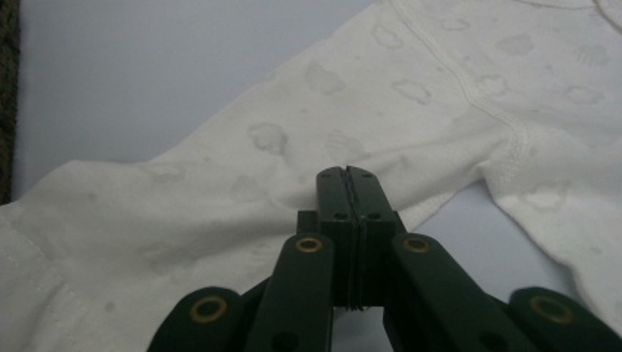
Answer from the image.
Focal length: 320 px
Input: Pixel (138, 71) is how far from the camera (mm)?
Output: 149mm.
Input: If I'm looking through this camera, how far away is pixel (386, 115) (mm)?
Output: 135mm.
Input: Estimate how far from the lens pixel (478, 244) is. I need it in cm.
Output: 10.7cm.
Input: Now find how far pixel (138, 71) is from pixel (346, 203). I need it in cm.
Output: 12.7cm.
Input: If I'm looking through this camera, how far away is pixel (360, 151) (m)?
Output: 0.126m.
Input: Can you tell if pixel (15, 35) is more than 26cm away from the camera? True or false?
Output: False.
